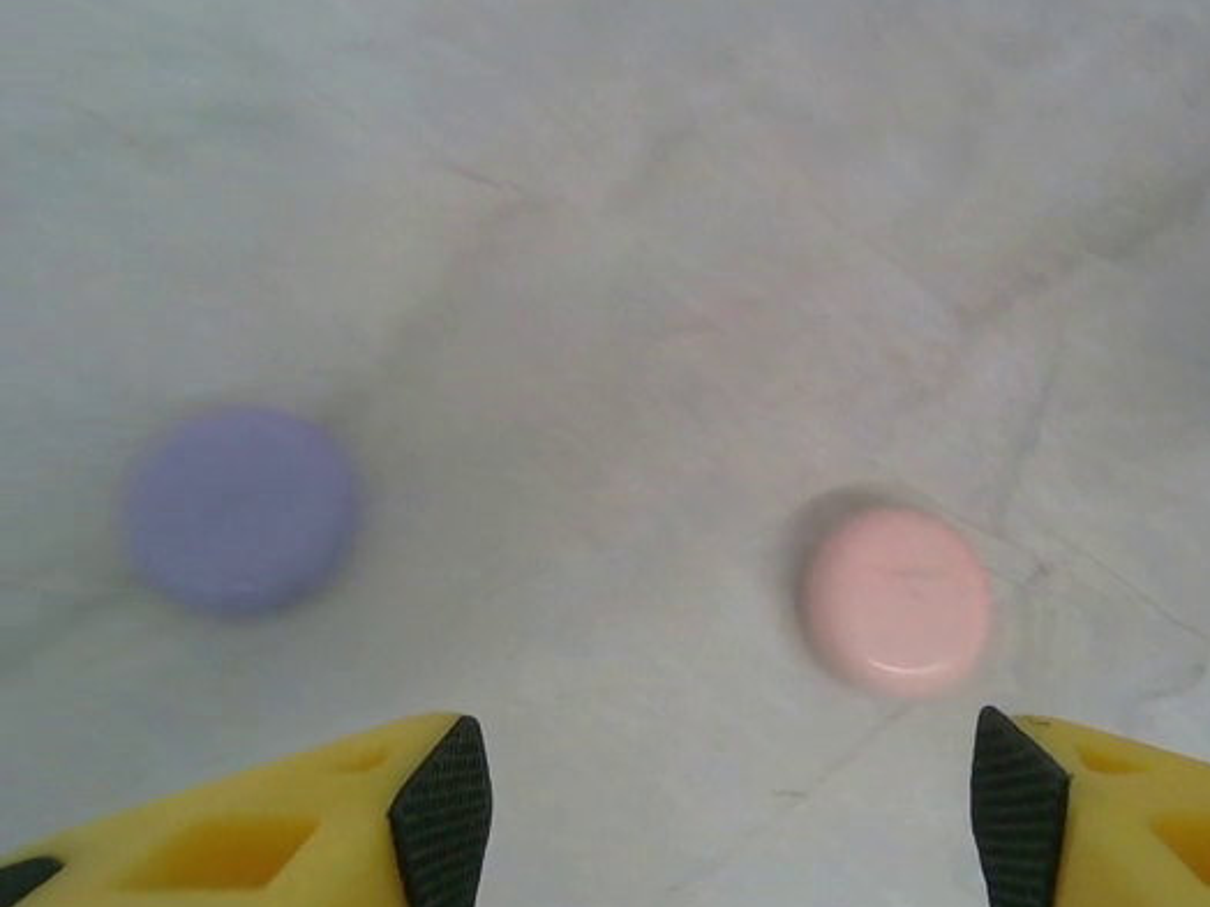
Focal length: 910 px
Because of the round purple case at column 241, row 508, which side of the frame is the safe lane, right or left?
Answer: Right.
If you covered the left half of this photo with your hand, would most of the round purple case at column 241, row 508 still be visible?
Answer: No.
